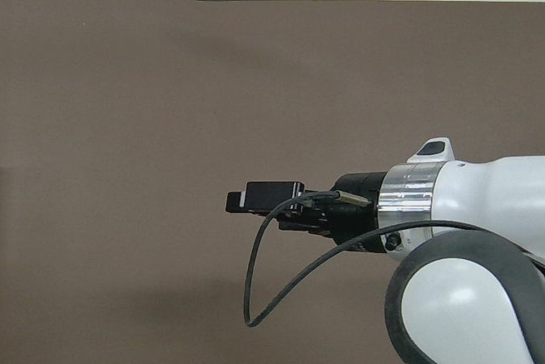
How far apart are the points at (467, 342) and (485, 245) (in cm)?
6.2
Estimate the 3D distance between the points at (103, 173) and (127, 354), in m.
0.279
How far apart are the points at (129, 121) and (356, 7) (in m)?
0.415
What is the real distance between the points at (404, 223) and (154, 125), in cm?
51.7
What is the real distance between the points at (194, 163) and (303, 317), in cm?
28.9
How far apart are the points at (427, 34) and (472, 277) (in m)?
0.702
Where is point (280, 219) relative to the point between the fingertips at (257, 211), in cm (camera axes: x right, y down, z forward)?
1.8, 0.8, -7.5
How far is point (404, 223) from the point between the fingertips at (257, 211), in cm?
19.8
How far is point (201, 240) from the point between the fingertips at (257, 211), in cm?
25.3
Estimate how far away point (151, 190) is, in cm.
88.8
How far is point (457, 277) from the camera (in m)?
0.347
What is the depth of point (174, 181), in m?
0.890
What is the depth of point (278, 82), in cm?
91.4
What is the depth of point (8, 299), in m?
0.859
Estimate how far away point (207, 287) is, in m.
0.863
